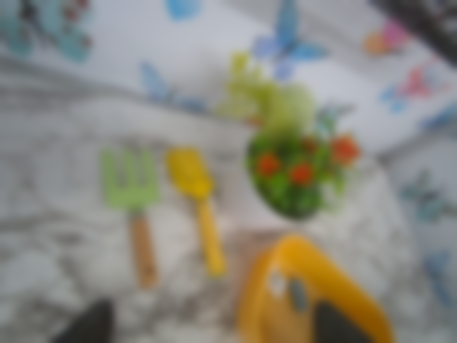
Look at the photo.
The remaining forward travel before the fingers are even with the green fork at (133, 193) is 20.0 cm.
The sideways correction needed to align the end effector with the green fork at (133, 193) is 11.1 cm left.
